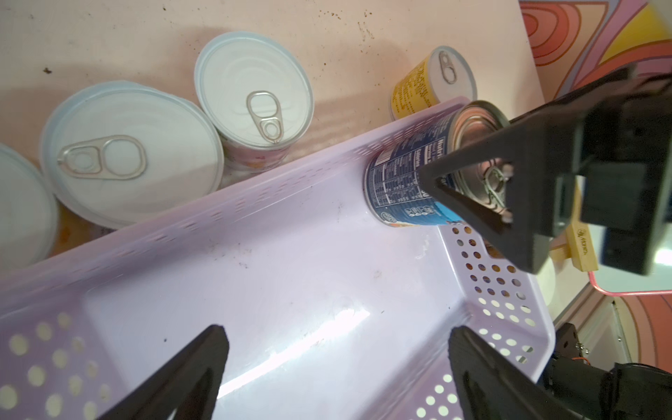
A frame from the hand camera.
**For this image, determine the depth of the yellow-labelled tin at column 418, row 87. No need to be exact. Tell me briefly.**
Roughly 0.24 meters.

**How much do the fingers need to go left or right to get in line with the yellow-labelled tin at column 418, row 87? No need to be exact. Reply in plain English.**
For the yellow-labelled tin at column 418, row 87: 0.08 meters to the right.

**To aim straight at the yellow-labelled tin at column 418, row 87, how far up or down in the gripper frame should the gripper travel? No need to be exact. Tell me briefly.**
About 0.08 meters up.

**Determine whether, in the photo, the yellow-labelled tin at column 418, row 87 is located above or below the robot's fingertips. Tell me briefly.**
The yellow-labelled tin at column 418, row 87 appears above the robot's fingertips in the photo.

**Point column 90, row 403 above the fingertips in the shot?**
No.

